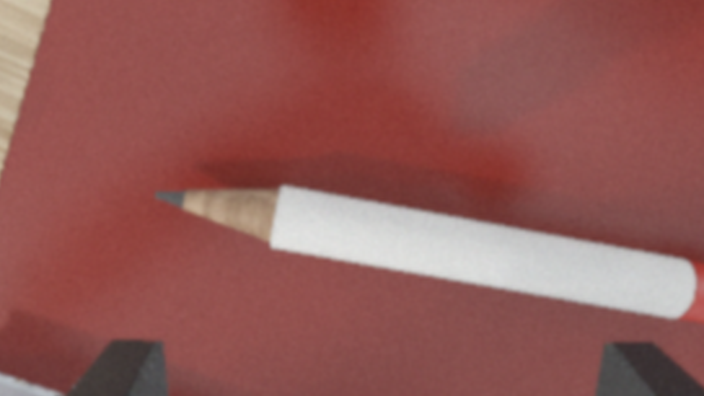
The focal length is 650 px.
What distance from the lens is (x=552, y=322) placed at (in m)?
0.165

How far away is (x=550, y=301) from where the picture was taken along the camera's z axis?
163mm

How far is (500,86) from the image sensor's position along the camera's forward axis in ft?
0.486

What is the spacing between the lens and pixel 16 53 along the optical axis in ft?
0.470

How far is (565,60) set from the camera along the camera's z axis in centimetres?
14.7

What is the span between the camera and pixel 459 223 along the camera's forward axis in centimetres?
14.7

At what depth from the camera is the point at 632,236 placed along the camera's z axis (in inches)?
6.25

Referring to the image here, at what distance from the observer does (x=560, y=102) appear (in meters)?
0.149

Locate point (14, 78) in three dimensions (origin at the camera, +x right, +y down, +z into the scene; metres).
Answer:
(-0.075, -0.026, 0.145)

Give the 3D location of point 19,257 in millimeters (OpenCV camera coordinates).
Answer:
(-82, 15, 157)
